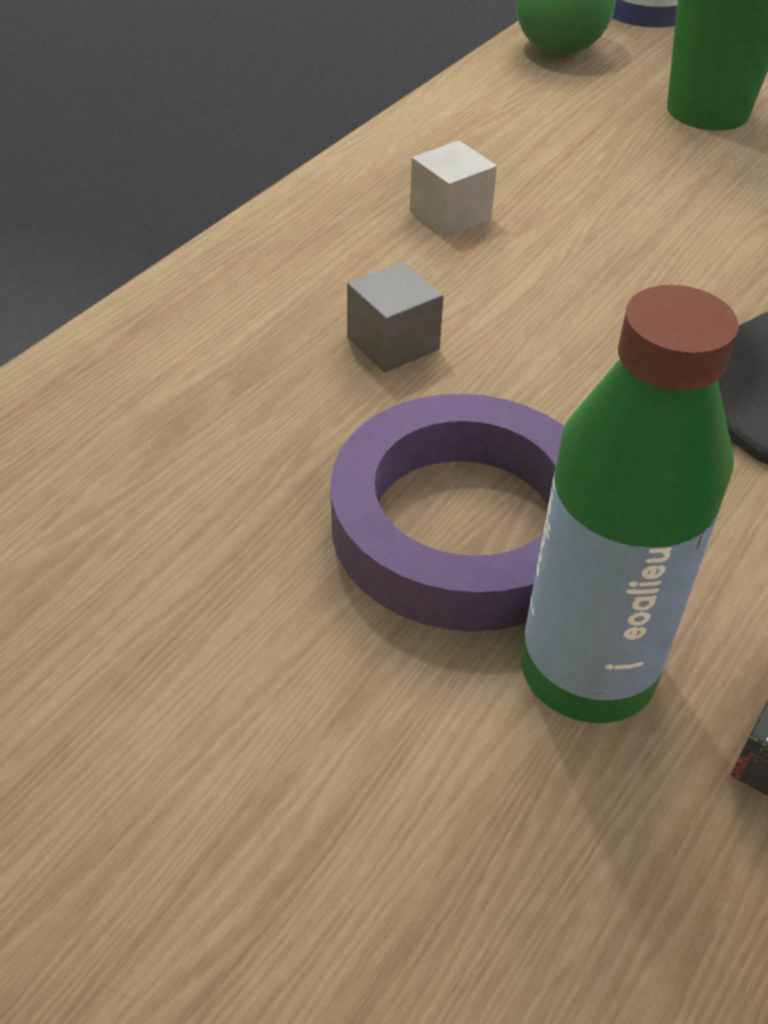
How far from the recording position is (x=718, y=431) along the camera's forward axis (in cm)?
31.3

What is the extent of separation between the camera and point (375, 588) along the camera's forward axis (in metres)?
0.43

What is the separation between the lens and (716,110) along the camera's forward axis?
687 mm

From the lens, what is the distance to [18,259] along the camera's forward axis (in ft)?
5.83

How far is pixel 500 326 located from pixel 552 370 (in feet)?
0.13

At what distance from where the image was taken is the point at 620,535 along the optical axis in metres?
0.33

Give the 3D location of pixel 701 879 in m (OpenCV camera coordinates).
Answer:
(0.103, 0.119, 0.357)

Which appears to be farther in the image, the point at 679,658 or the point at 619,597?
the point at 679,658

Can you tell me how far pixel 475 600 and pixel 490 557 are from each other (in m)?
0.02

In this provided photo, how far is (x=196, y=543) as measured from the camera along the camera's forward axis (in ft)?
1.48

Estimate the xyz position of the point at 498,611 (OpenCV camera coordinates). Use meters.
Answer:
(0.043, 0.038, 0.416)

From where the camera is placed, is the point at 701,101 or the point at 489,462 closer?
the point at 489,462

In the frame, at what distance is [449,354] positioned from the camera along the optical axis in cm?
53.9

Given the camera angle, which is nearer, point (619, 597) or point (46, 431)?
point (619, 597)

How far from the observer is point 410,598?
0.42 meters

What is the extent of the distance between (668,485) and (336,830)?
15.8cm

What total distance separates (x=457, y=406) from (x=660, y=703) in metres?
0.15
